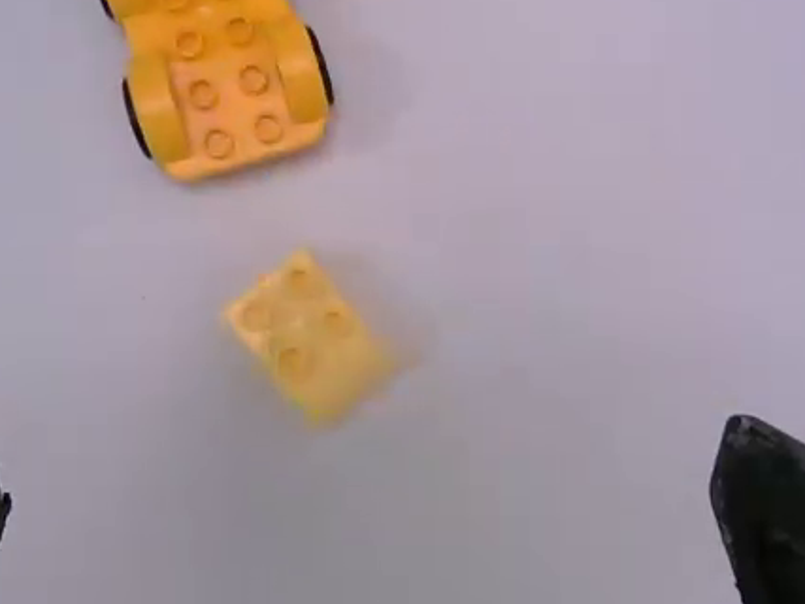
Would you mind estimating how wide the yellow block is in centimetres? Just the number.
3.2
Quick one: depth of the yellow block in centimetres? Just the number.
21.7
I need the length of the yellow block. [centimetres] Just the number.
4.8
